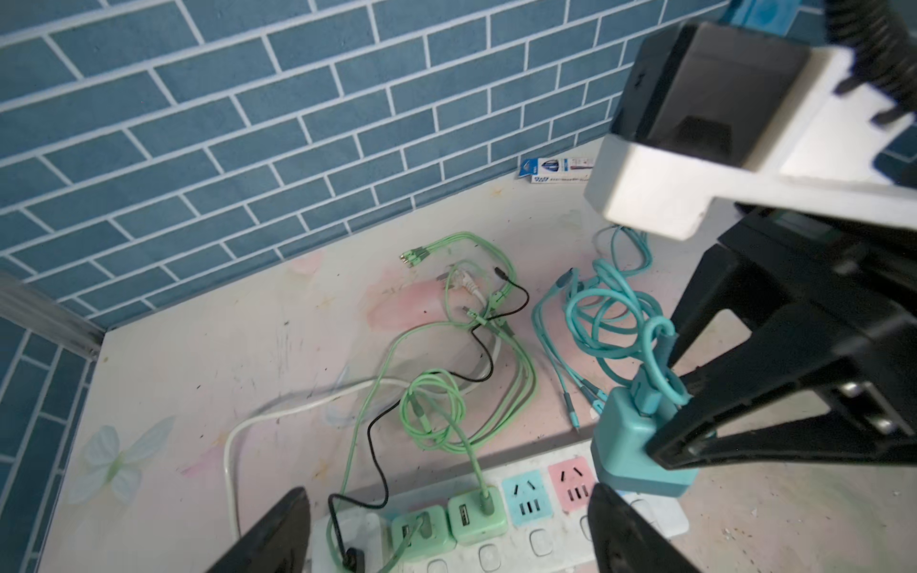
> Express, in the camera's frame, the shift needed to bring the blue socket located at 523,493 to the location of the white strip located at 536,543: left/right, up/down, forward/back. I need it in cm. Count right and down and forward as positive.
[0.6, 2.7, -2.0]
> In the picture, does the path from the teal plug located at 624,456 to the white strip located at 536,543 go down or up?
down
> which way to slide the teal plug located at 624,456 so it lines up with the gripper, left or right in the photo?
left
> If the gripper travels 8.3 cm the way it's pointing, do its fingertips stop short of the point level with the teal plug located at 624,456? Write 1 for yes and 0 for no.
0
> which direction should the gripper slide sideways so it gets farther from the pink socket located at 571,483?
left
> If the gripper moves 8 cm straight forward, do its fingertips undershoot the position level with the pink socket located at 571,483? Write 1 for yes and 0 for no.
1
